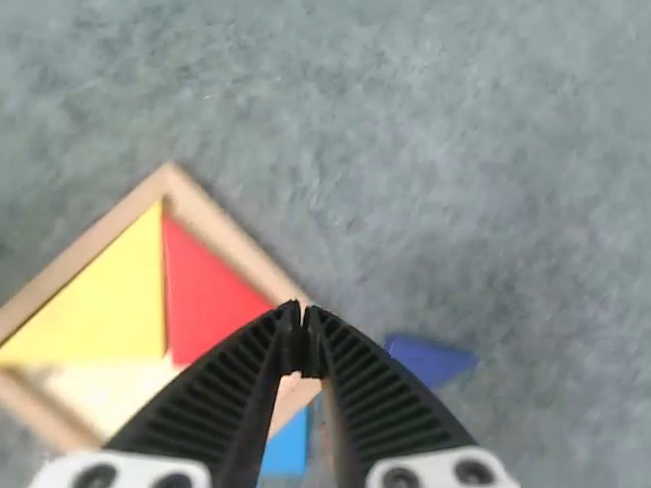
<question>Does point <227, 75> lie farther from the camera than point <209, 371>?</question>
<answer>Yes.</answer>
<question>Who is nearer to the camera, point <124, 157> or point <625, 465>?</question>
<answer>point <124, 157></answer>
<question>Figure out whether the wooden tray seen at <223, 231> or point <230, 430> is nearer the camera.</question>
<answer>point <230, 430></answer>
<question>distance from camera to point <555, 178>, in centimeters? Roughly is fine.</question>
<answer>23</answer>
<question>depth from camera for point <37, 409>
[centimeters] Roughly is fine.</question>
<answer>20</answer>
